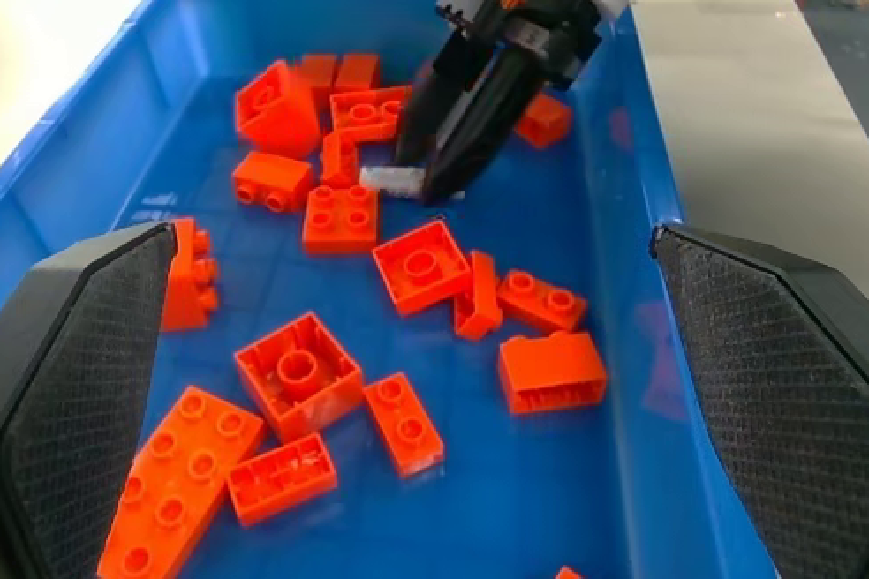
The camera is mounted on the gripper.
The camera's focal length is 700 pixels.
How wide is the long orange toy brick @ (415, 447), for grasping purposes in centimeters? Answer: 1.5 cm
